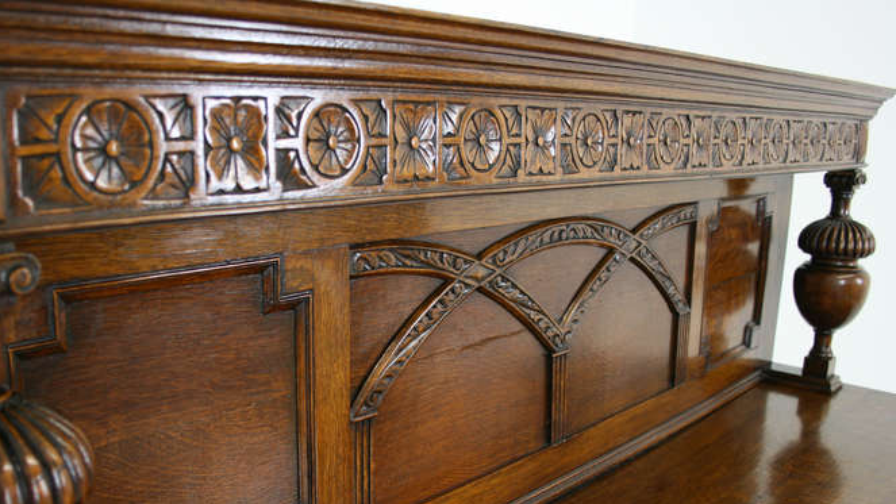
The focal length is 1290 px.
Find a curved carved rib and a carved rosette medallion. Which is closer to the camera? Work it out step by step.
Curved carved rib: pixel (504, 285), depth: about 143.3 cm
Carved rosette medallion: pixel (110, 150), depth: about 92.8 cm
Comparison: 92.8 < 143.3
Closer: carved rosette medallion
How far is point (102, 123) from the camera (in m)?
0.93
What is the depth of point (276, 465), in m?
1.19
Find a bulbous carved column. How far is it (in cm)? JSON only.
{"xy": [833, 277], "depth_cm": 213.4}
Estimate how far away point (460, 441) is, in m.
1.41
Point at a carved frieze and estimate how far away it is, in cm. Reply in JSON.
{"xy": [370, 147], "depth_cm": 112.7}
